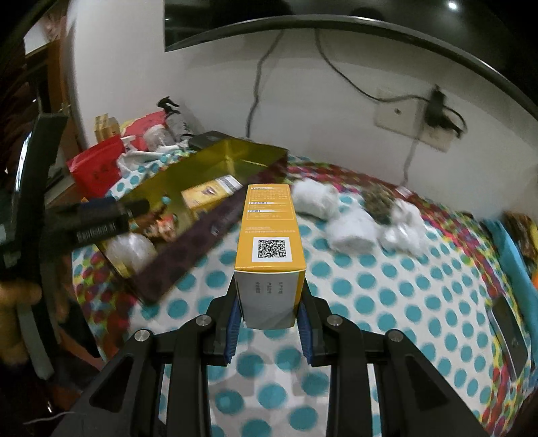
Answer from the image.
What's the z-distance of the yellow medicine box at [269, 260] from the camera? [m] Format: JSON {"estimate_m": 0.087}
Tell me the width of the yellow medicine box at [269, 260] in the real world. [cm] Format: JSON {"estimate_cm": 2.9}
